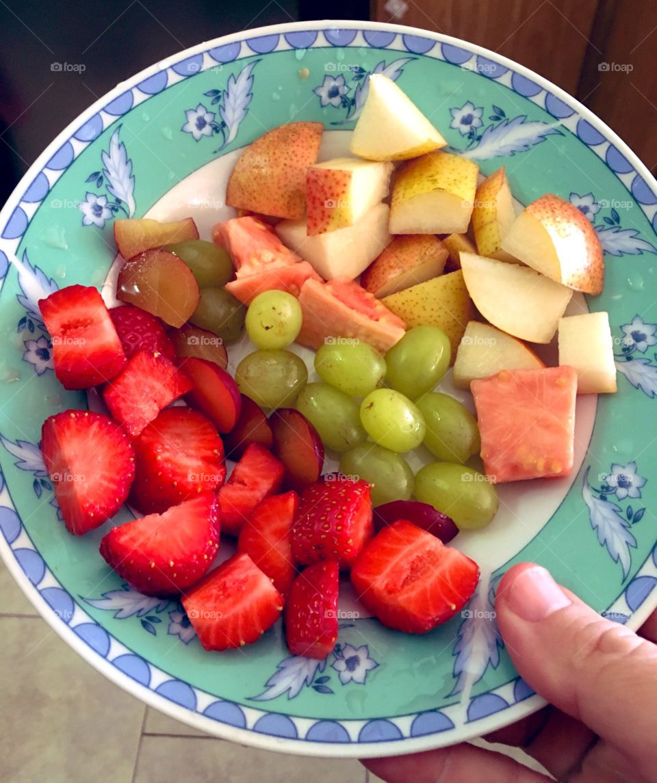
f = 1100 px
Say the depth of the fruit salad. Use mm.
329 mm.
is the sliced strawberry @ (413, 578) further away than 400 mm from cam
No.
So how far away from us is the point at (379, 312) in this picture? Use mm.
340 mm.
Estimate depth: the green grape @ (458, 493). Use mm.
309 mm.
